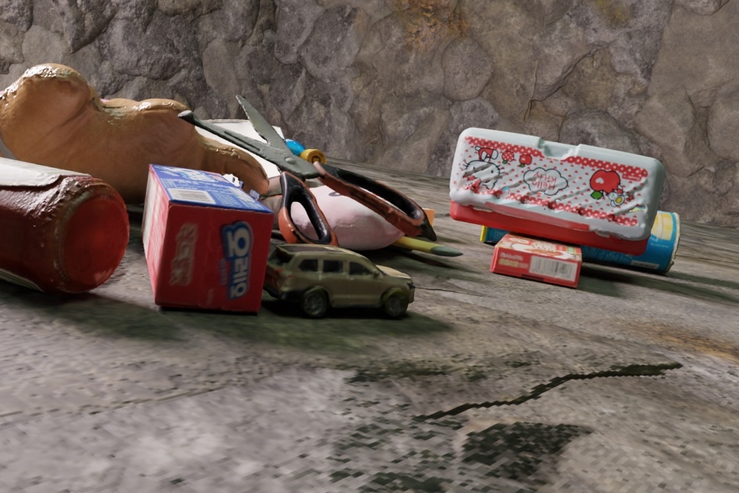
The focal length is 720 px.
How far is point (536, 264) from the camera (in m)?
0.678
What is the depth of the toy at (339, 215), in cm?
65.2
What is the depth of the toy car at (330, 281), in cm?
41.0
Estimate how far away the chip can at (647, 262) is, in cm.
83.1
